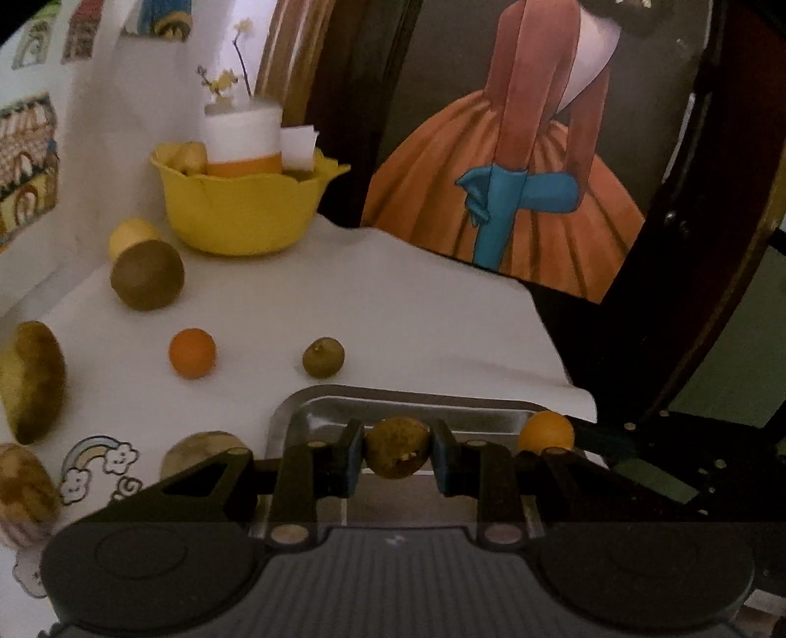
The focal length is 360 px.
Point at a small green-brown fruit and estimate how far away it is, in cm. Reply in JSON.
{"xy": [323, 358], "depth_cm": 23.7}
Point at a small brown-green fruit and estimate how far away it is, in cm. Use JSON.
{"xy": [397, 452], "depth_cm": 12.2}
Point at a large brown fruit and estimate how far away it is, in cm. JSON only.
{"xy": [148, 275], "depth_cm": 22.8}
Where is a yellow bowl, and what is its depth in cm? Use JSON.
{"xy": [241, 216], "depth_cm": 29.1}
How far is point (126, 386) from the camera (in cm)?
18.7
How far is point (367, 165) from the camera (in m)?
0.629
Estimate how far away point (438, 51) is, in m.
0.488
